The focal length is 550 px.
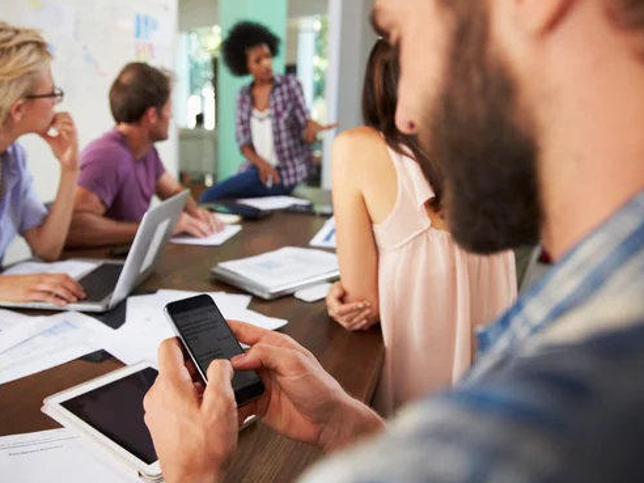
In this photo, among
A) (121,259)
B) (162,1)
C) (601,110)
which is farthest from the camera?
(162,1)

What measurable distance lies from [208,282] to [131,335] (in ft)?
1.15

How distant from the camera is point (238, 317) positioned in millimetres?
1111

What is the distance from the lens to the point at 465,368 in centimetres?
116

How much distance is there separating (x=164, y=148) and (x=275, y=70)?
162 cm

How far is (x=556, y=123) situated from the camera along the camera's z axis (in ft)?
1.18

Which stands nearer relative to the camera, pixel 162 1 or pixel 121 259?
pixel 121 259

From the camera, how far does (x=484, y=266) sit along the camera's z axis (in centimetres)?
123

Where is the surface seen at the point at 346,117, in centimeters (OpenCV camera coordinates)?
(20, -105, 467)

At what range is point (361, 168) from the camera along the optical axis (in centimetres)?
117

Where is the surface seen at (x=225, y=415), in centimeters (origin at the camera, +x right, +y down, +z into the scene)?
(-10, 18, 58)

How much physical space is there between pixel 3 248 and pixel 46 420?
96 centimetres

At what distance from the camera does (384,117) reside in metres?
1.19

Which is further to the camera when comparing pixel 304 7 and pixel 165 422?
pixel 304 7

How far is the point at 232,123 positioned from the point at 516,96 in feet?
16.9

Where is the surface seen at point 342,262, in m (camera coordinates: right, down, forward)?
(0.04, 0.05, 1.20)

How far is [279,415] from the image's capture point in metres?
0.72

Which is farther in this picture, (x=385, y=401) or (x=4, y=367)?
(x=385, y=401)

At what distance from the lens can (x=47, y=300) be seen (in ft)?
3.61

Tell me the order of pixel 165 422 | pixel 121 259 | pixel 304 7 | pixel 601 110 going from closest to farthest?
1. pixel 601 110
2. pixel 165 422
3. pixel 121 259
4. pixel 304 7

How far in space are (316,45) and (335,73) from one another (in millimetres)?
3112

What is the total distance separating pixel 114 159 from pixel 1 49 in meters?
0.63

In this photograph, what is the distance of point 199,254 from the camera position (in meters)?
1.59
